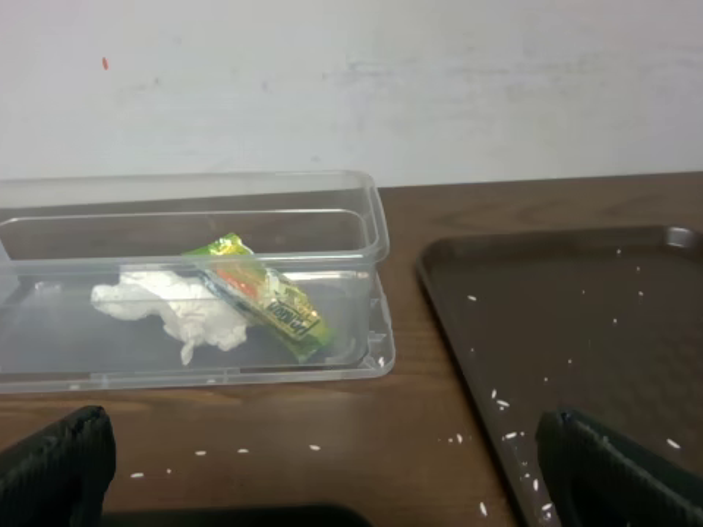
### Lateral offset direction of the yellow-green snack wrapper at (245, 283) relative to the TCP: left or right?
Hmm, left.

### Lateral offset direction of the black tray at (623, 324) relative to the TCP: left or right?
Hmm, right.

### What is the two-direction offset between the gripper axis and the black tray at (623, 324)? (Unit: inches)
In the gripper's frame, pointing the fingers straight at the black tray at (623, 324) calls for a shift of 9.2 inches to the right and 5.2 inches down.

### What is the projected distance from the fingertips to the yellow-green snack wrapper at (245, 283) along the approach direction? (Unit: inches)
Still 7.2 inches.

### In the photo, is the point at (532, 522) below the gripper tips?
Yes.

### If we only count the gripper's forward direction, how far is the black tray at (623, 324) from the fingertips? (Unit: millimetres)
Estimated 241 millimetres.

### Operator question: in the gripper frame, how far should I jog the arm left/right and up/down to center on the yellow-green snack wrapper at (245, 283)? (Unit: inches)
You'd move 1.9 inches to the left and 2.6 inches down.

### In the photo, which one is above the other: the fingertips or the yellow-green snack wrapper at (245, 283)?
The yellow-green snack wrapper at (245, 283) appears above the fingertips in the photo.

